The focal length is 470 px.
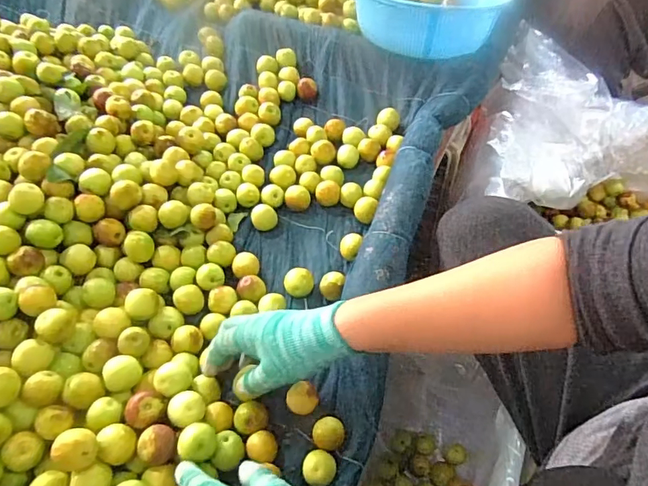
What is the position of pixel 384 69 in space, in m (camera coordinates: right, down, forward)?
(0.102, -0.289, 0.788)

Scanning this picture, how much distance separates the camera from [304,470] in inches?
17.55

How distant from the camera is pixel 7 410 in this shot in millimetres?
447

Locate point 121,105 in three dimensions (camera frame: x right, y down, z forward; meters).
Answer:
(-0.282, -0.193, 0.683)

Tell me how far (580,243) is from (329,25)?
2.199 feet

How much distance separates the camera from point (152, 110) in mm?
738

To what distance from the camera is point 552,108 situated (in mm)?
767

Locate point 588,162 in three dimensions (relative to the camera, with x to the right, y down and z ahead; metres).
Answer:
(0.490, -0.150, 0.854)

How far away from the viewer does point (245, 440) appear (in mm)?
462

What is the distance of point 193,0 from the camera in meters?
1.011

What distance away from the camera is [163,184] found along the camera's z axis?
0.627m

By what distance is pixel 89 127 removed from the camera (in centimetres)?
65.6

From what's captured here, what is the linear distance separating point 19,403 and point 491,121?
2.522ft

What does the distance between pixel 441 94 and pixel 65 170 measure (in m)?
0.518

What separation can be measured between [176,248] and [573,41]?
2.576 feet

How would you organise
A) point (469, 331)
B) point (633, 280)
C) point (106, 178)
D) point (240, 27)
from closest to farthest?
point (633, 280) < point (469, 331) < point (106, 178) < point (240, 27)

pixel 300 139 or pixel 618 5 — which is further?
pixel 618 5

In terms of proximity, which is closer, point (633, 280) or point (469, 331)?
point (633, 280)

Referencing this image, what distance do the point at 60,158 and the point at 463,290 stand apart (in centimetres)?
50.8

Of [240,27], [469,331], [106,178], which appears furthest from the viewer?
[240,27]

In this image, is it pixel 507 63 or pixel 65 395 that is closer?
pixel 65 395

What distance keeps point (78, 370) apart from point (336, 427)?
10.43 inches

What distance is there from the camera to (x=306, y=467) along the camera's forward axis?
446mm
